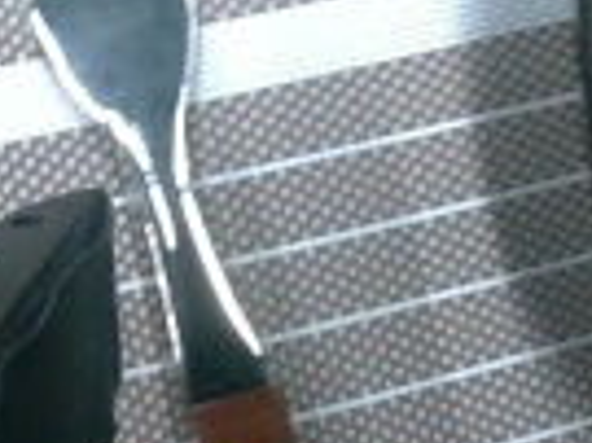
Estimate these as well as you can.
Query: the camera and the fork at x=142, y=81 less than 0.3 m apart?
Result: Yes
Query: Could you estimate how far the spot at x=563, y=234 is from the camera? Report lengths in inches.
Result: 6.0 in.
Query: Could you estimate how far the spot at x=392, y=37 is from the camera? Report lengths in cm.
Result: That's 14.9 cm.
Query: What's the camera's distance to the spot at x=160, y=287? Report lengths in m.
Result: 0.146 m or so.
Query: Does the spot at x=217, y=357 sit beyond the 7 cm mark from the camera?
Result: Yes
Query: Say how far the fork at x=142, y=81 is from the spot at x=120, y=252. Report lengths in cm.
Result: I'd say 2.6 cm.
